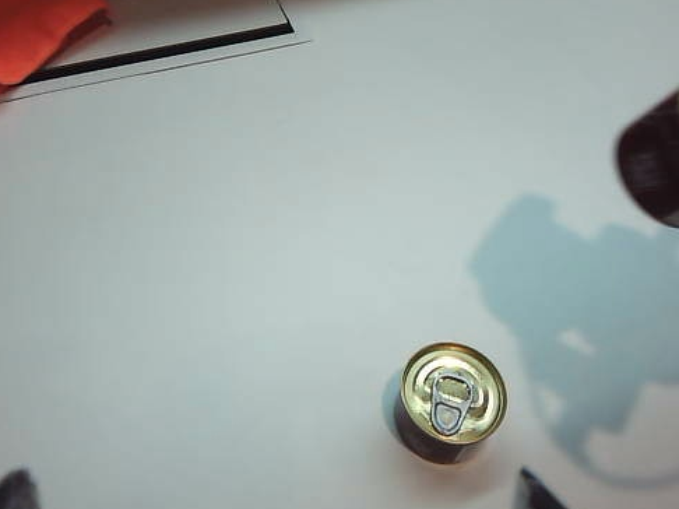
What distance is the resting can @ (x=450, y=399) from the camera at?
325 millimetres.
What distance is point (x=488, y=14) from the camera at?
570 millimetres.
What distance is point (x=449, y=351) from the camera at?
340 millimetres.
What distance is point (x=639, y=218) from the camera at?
445 millimetres.
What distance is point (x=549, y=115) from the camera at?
500 millimetres.
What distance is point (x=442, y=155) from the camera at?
470 millimetres.
